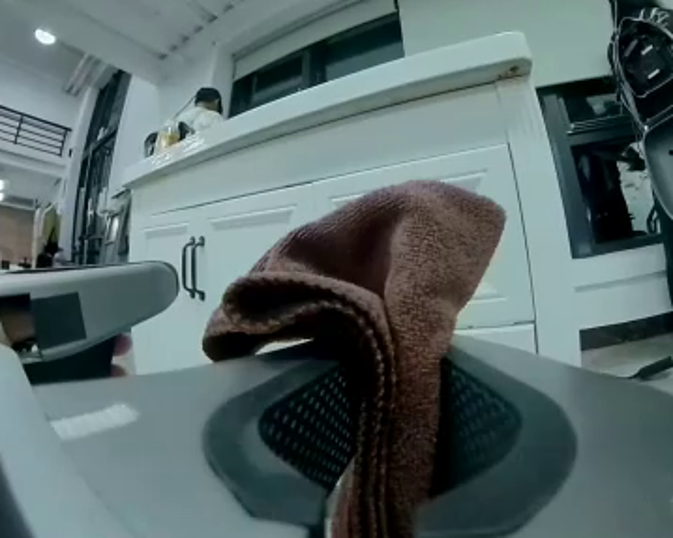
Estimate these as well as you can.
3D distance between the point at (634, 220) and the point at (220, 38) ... 3690 millimetres
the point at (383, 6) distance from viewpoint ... 1522 millimetres
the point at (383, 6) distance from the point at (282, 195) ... 2139 millimetres
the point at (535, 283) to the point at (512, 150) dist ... 165 millimetres
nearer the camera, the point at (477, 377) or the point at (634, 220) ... The point at (477, 377)
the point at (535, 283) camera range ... 281 millimetres
